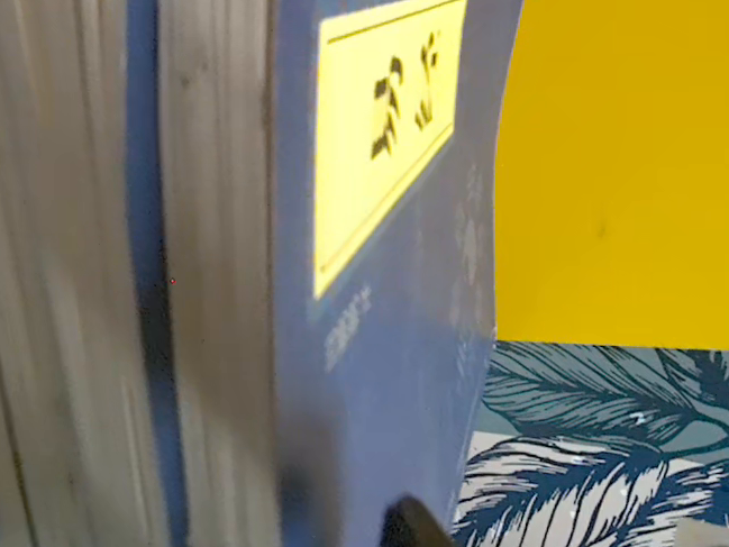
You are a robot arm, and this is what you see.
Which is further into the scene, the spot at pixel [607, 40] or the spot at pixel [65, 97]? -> The spot at pixel [607, 40]
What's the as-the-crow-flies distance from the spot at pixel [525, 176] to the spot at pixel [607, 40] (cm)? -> 4.4 cm
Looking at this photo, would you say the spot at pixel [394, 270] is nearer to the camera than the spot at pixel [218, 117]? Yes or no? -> No
